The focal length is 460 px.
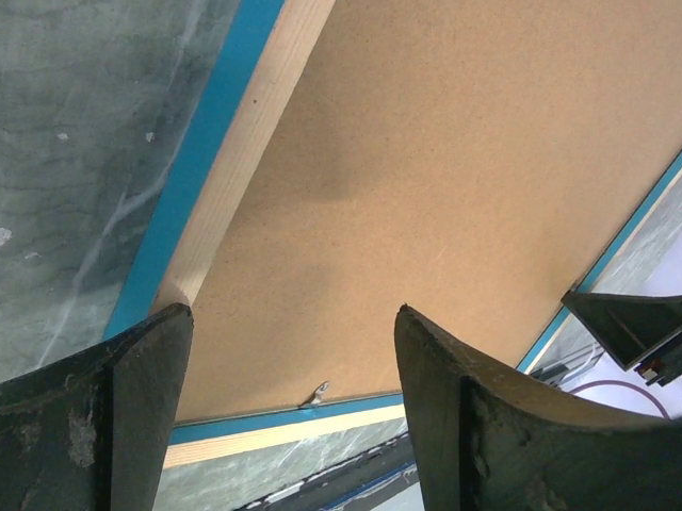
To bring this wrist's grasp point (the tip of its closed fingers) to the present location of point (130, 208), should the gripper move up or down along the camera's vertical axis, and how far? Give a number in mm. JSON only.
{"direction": "up", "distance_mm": 33}

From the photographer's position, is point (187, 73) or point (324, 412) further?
point (324, 412)

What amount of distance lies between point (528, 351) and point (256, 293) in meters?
0.38

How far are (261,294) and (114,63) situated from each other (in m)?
0.10

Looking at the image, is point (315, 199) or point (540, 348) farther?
point (540, 348)

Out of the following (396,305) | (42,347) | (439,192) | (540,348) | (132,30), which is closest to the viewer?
(132,30)

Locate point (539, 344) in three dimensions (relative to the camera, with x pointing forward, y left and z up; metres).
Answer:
(0.478, -0.200, -0.090)

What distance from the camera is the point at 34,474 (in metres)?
0.06

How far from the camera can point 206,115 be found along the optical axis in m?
0.13

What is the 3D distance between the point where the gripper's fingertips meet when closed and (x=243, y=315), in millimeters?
45

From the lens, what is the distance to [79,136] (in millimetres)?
119

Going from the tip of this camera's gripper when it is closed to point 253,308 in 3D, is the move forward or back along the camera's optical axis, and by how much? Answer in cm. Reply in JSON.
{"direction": "forward", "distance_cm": 3.8}

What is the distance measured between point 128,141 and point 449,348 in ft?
0.34

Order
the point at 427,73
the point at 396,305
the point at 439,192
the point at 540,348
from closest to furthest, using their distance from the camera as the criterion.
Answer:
the point at 427,73
the point at 439,192
the point at 396,305
the point at 540,348

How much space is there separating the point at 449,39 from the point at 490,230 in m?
0.13

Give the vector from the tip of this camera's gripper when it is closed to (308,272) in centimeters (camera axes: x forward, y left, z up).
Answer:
(4.8, -0.3, 1.1)

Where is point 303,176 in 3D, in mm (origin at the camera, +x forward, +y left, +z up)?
(165, 14, 28)

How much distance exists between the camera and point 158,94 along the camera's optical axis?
126 millimetres

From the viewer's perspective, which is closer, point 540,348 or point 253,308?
point 253,308

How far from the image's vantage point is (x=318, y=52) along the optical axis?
0.14 meters

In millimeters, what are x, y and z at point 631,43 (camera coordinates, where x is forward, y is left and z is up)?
(257, -156, 114)

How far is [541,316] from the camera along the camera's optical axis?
0.44 metres

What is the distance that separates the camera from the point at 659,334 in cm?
38.5

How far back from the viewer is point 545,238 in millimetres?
337

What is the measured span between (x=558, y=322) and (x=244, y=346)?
38.1cm

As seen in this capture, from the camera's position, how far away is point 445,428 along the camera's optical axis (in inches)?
3.69

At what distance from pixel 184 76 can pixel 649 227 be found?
570 mm
